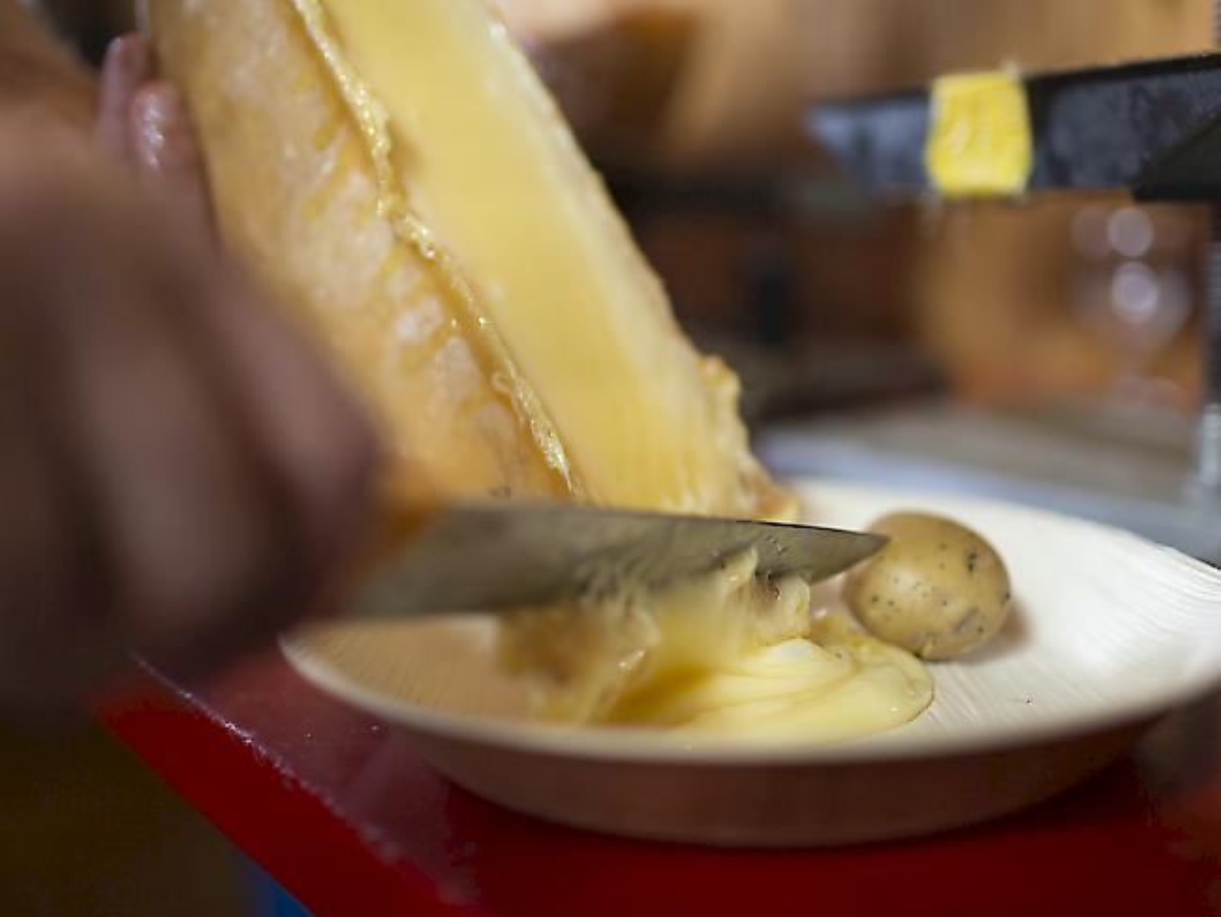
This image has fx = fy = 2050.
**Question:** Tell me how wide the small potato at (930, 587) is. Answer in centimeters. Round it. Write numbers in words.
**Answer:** four centimetres

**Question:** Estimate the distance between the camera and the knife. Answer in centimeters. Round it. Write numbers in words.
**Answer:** forty-nine centimetres

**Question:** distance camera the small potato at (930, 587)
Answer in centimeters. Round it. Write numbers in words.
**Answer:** fifty-nine centimetres

